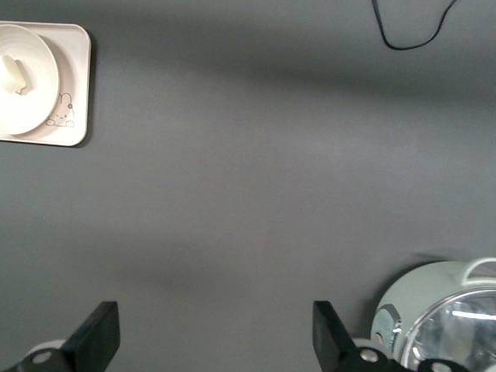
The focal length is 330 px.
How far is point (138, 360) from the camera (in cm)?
65.0
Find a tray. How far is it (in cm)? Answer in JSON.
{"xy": [68, 41], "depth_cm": 61.2}
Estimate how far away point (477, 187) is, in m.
0.540
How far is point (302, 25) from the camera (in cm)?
55.6
